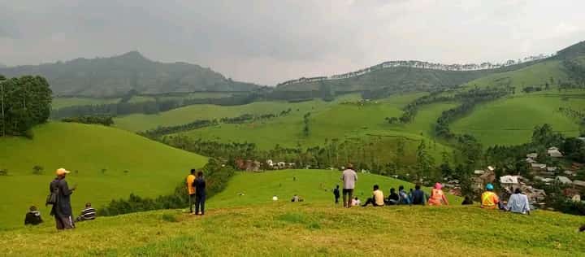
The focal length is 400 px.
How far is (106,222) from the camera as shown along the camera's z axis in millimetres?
24828

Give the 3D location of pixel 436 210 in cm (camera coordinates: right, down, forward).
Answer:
(927, 525, 2566)

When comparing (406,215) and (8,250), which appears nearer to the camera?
(8,250)

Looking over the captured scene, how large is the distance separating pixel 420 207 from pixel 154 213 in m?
17.9

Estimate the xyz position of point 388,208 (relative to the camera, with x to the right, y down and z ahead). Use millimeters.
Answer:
(6634, 5514, 27500)

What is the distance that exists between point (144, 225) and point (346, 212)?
11497mm

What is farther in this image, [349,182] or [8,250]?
[349,182]

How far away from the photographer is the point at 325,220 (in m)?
21.8

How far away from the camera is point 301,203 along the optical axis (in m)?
33.0

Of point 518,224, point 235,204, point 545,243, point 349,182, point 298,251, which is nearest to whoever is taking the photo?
point 298,251

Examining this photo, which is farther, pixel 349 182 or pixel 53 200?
pixel 349 182

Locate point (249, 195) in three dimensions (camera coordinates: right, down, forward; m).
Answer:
(-7.92, 12.21, 72.69)

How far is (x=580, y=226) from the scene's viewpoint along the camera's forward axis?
70.6 ft

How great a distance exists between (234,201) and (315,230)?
45.1 metres

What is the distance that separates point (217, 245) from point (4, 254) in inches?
275

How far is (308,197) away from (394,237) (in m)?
50.9

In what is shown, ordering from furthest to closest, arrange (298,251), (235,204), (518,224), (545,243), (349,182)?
1. (235,204)
2. (349,182)
3. (518,224)
4. (545,243)
5. (298,251)

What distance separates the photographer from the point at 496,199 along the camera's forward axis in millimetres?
26094

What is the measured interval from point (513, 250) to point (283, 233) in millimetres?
9897

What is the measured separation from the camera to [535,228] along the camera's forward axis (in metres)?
21.4

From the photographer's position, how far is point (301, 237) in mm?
17219

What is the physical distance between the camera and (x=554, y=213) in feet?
89.4

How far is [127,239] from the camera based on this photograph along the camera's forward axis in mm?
16359
